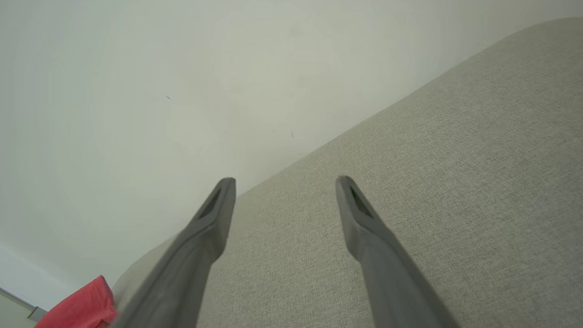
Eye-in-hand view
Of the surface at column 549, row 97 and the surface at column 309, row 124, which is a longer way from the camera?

the surface at column 309, row 124

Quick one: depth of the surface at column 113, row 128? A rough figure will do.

0.65 m

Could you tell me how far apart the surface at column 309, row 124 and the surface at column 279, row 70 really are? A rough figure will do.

0.14 m

